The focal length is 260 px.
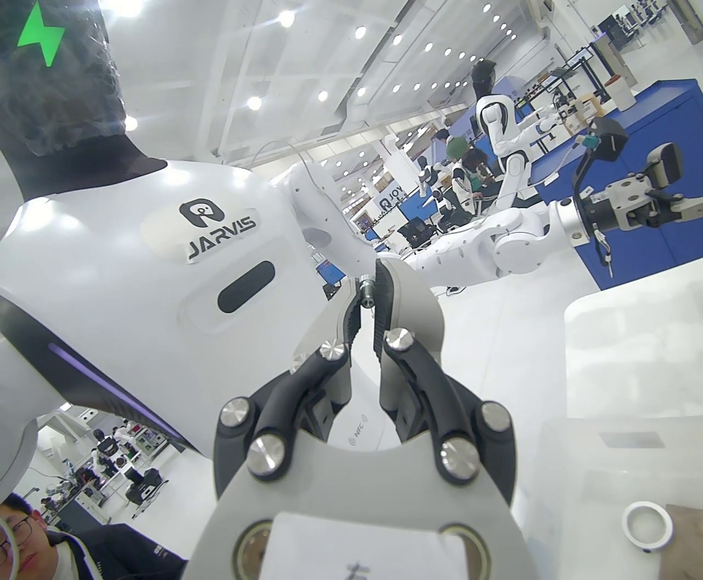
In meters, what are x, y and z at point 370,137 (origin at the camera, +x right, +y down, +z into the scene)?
(0.208, -3.341, 6.255)

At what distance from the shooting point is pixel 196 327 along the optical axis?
0.705 feet

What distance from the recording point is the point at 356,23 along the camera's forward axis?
13.921 ft

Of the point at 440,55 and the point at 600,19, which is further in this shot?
the point at 440,55

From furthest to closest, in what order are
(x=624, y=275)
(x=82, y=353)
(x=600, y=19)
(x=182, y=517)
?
1. (x=600, y=19)
2. (x=182, y=517)
3. (x=624, y=275)
4. (x=82, y=353)

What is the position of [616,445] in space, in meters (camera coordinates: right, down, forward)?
(0.301, 0.201, 0.294)

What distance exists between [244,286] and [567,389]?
533 mm

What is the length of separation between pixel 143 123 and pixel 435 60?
599.2cm

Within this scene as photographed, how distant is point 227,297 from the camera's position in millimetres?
235

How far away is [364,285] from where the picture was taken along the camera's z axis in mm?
127

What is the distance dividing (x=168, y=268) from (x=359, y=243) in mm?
373

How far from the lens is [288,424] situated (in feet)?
0.213

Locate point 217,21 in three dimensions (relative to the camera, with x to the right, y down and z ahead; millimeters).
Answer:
(-1777, -3103, 2927)

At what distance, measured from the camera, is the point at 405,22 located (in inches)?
188.38

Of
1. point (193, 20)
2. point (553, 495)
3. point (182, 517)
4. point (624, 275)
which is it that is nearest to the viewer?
point (553, 495)

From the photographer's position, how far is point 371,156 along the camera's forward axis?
6423mm

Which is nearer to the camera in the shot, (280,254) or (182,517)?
(280,254)

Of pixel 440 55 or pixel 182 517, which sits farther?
pixel 440 55

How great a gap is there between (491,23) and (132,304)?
823.9 cm

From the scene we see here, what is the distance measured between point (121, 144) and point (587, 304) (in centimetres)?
82.0

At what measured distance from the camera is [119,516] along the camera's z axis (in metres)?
3.412

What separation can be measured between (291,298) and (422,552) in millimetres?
275

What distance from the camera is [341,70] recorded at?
497.2cm
